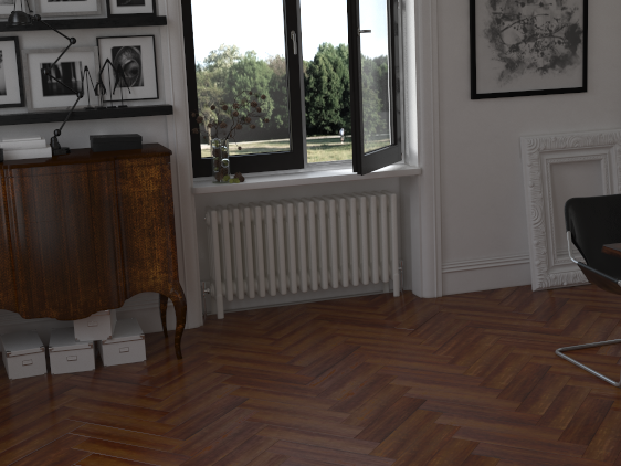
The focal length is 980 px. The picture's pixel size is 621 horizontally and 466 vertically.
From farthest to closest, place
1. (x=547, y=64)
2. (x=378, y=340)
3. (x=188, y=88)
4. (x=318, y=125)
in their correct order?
(x=318, y=125) → (x=547, y=64) → (x=188, y=88) → (x=378, y=340)

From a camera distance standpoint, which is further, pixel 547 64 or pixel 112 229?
pixel 547 64

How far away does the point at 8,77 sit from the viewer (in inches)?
223

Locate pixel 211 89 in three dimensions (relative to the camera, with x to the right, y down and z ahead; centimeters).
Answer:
(-64, -93, 635)

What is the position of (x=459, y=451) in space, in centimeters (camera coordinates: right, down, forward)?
(64, 94, 424)

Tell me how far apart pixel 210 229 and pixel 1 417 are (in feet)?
6.58

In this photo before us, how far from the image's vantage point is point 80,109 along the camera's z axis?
19.0ft

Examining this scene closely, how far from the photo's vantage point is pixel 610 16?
681cm

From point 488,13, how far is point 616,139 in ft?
4.31

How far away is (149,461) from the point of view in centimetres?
428

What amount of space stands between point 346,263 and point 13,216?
236 centimetres

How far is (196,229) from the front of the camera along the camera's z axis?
6.20 m

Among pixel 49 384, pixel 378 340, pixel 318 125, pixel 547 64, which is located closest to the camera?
pixel 49 384

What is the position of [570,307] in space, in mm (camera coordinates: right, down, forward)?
(1688, 484, 6352)

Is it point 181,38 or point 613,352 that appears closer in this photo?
point 613,352

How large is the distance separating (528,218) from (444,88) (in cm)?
108

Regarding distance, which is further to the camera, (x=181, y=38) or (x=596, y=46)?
(x=596, y=46)

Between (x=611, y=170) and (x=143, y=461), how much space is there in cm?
417

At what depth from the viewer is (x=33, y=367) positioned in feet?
18.0

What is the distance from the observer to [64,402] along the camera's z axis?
5044 millimetres

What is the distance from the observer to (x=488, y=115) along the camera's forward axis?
6659 millimetres

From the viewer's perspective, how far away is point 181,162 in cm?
607

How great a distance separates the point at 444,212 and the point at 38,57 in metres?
2.83
